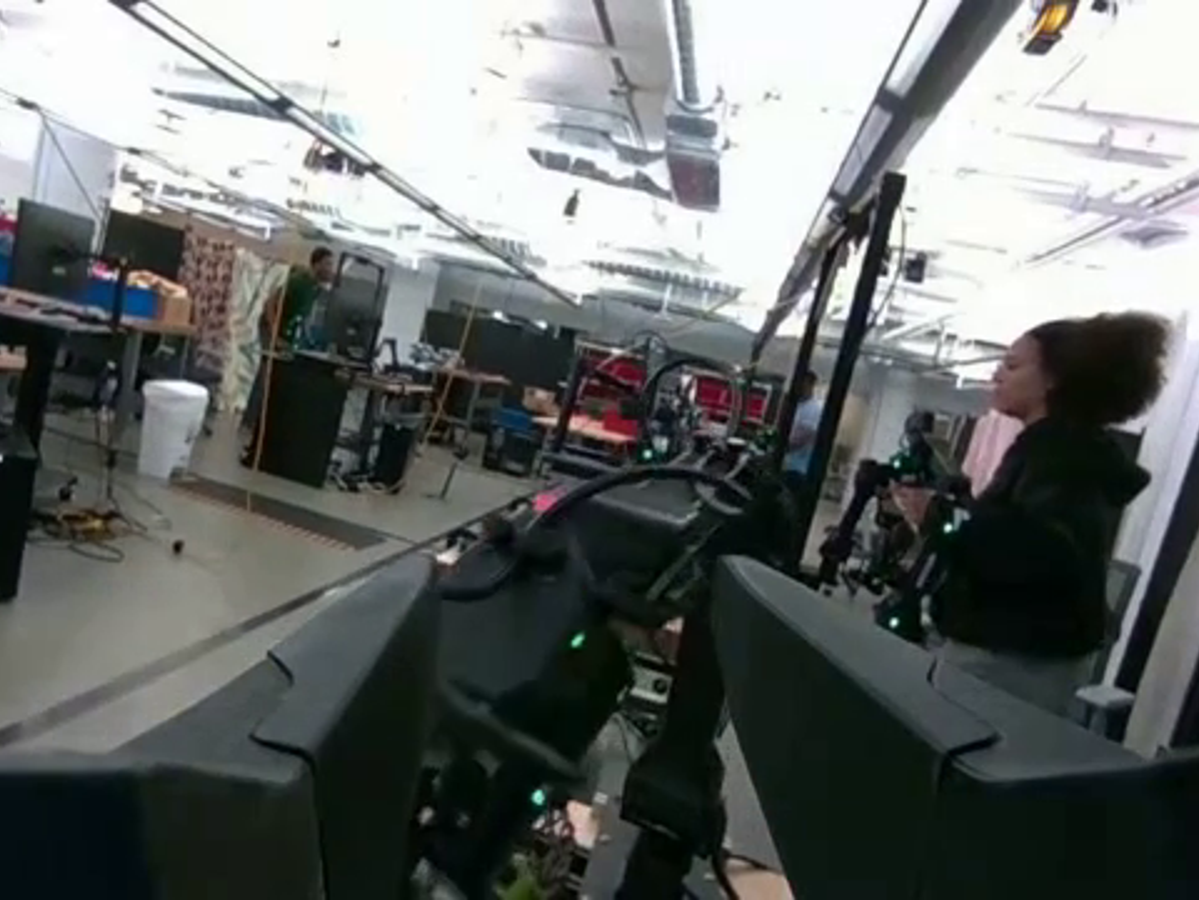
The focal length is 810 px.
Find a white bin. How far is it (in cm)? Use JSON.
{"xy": [176, 398], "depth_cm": 537.8}
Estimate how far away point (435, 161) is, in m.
5.770
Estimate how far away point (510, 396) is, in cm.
611.1
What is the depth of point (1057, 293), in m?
4.833
